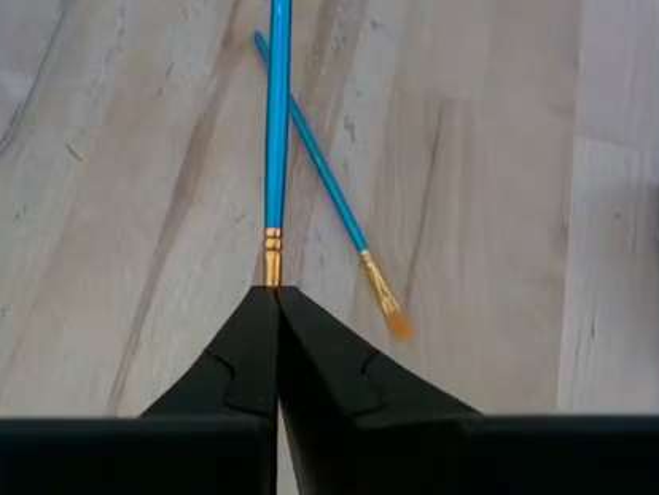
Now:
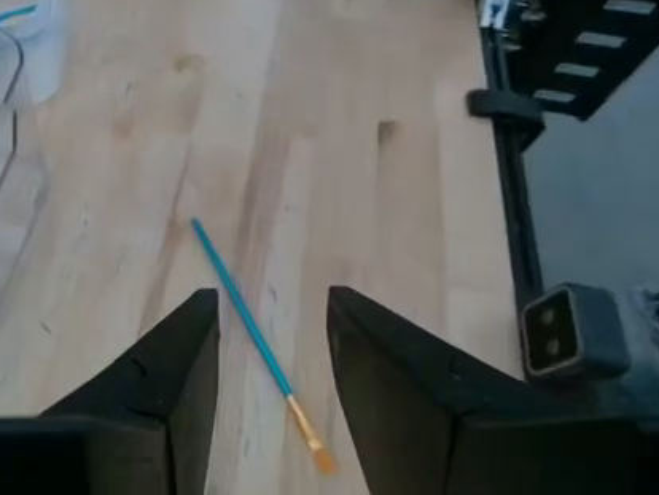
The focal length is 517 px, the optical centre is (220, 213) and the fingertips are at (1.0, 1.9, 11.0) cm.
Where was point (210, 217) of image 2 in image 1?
[277, 32]
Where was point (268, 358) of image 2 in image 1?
[341, 207]
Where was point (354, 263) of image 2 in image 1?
[456, 97]
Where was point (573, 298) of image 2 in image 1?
out of view
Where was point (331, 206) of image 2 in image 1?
[434, 25]
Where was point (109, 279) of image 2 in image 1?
[149, 100]
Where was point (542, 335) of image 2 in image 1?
out of view
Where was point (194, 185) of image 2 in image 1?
out of view
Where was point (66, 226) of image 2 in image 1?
[97, 35]
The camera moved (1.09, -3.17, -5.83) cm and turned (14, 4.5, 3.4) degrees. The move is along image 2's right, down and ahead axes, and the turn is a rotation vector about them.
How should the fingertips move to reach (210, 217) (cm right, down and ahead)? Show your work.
Same point in image 1: (277, 32)
Lens distortion: small
Corrected for the turn = (277, 32) rotated by (-14, -4.5, -3.4) degrees = (228, 164)
Shift in y = 164 − 217 = -53 px
Pixels from centre = 164 − 213 = -49 px
Depth = (focal length × move down − pixels from centre × move ahead) ÷ shift = (517 × (-3.17) − (-49) × (-5.83)) ÷ (-53) = (-1638.89 − 285.67) ÷ (-53) = -1924.56 ÷ (-53) = 36.3 cm
Right of the camera = (x − centre x) × depth ÷ focal length = (210 − 220) × 36.3 ÷ 517 = -0.7 cm
Down from the camera = (y − centre y) × depth ÷ focal length = (217 − 213) × 36.3 ÷ 517 = 0.3 cm
Offset = (right, down, depth) − fingertips = (-0.7, 0.3, 36.3) − (1.0, 1.9, 11.0) = (-1.7, -1.6, 25.3) cm
Would the fingertips close on that exact spot? no
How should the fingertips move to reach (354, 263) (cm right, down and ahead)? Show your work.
Same point in image 1: (456, 97)
Lens distortion: small
Corrected for the turn = (456, 97) rotated by (-14, -4.5, -3.4) degrees = (400, 215)
Shift in y = 215 − 263 = -48 px
Pixels from centre = 215 − 213 = 2 px
Depth = (focal length × move down − pixels from centre × move ahead) ÷ shift = (517 × (-3.17) − 2 × (-5.83)) ÷ (-48) = (-1638.89 − (-11.66)) ÷ (-48) = -1627.23 ÷ (-48) = 33.9 cm
Right of the camera = (x − centre x) × depth ÷ focal length = (354 − 220) × 33.9 ÷ 517 = 8.8 cm
Down from the camera = (y − centre y) × depth ÷ focal length = (263 − 213) × 33.9 ÷ 517 = 3.3 cm
Offset = (right, down, depth) − fingertips = (8.8, 3.3, 33.9) − (1.0, 1.9, 11.0) = (7.8, 1.4, 22.9) cm
Would the fingertips close on that exact spot? no
